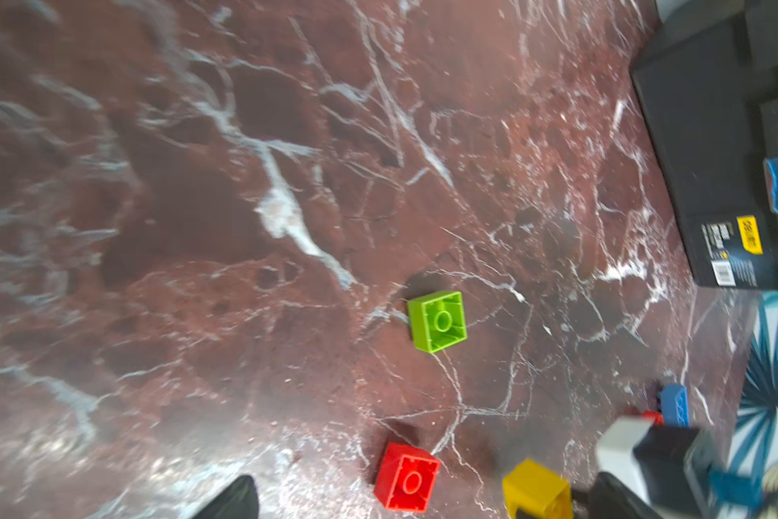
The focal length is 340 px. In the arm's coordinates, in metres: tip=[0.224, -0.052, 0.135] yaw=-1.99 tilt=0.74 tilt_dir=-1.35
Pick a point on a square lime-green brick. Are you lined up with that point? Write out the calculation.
Square lime-green brick: pixel (436, 313)
Spot straight below the gripper: (296, 380)
Offset right in the picture ≈ 0.084 m
Offset up in the picture ≈ 0.033 m
Picture right, in the arm's axes = (cos(yaw), sin(yaw)) = (cos(-1.99), sin(-1.99)) = (-0.407, -0.913)
Picture up, in the arm's axes = (-sin(yaw), cos(yaw)) = (0.913, -0.407)
Move = offset right × picture right + offset up × picture up = 0.084 × (-0.407, -0.913) + 0.033 × (0.913, -0.407) = (-0.004, -0.090) m
Target = tip + move = (0.224, -0.052) + (-0.004, -0.090) = (0.220, -0.142) m
Distance to move = √((-0.004)² + (-0.090)²) = 0.090 m
Lined up (within 0.02 m)? 0.090 ≥ 0.02, so no
